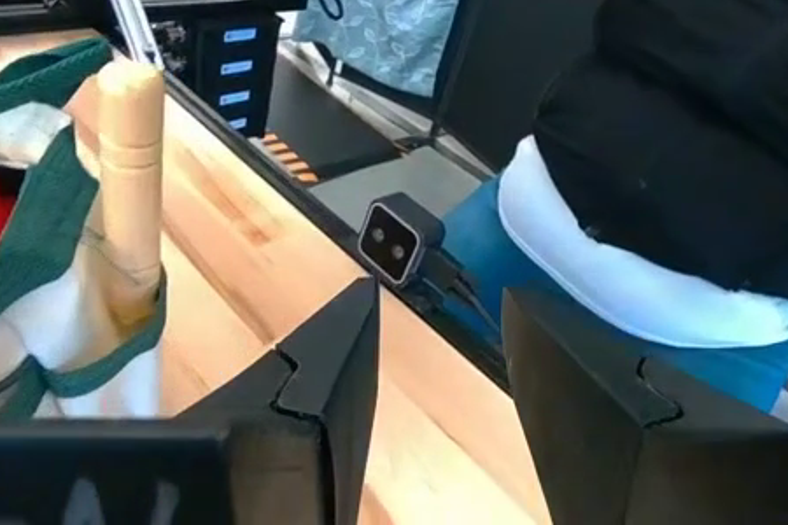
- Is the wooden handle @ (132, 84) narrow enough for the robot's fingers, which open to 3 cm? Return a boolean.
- true
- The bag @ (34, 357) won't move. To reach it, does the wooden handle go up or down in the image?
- down
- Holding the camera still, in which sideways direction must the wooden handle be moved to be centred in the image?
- right
